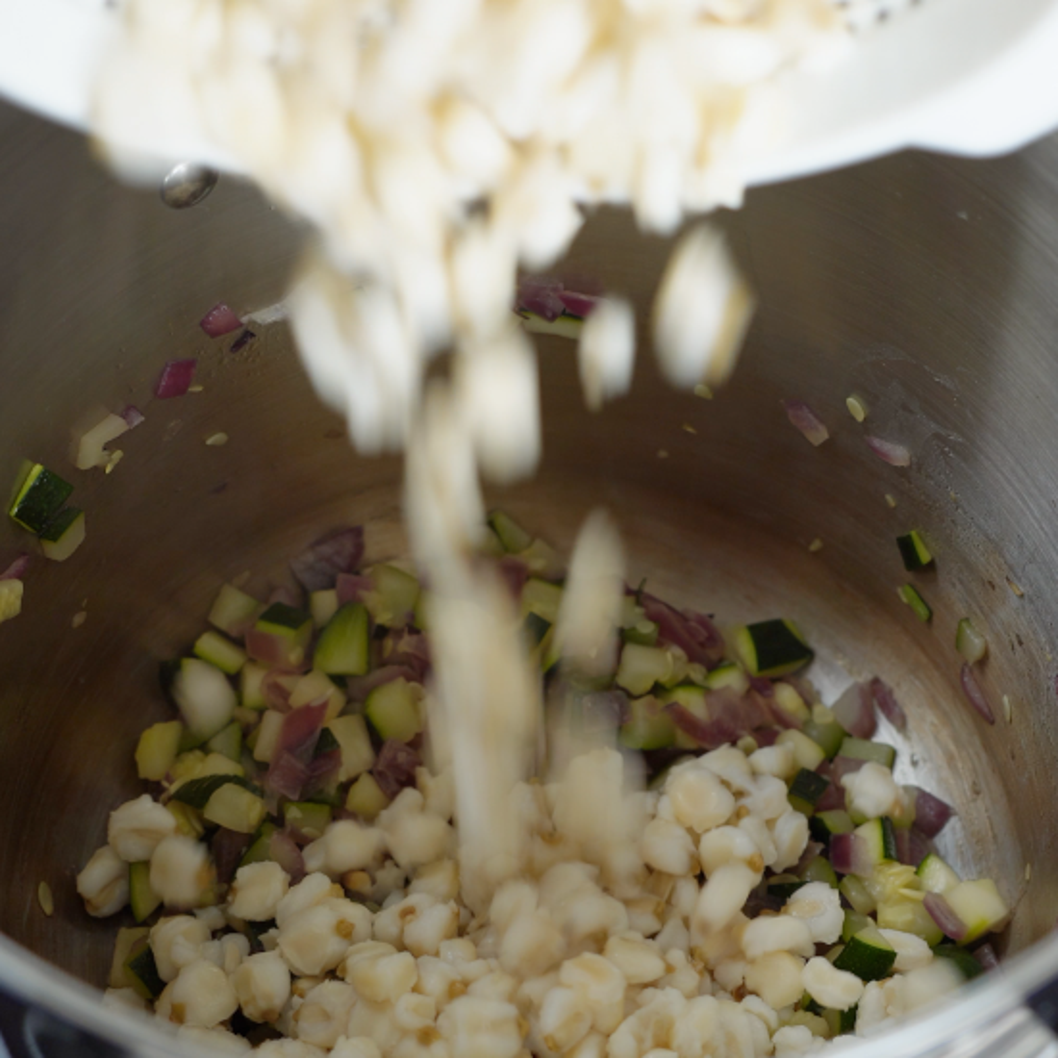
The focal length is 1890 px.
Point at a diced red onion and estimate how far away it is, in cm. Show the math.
Location: (295, 751)
Edges: (279, 795), (314, 703)
Apparent size = √((314 - 279)² + (795 - 703)²) = 98 px
Physical size ≈ 2.0 cm
Distance from the camera = focal length · physical size / apparent size = 1890 · 2.0 / 98 = 38.6 cm
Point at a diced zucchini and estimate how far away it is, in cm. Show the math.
Location: (206, 789)
Edges: (172, 797), (245, 780)
Apparent size = √((245 - 172)² + (797 - 780)²) = 75 px
Physical size ≈ 1.5 cm
Distance from the camera = focal length · physical size / apparent size = 1890 · 1.5 / 75 = 37.8 cm
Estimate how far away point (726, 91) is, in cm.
30.1
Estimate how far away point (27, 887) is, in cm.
34.3
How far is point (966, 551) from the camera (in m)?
0.362
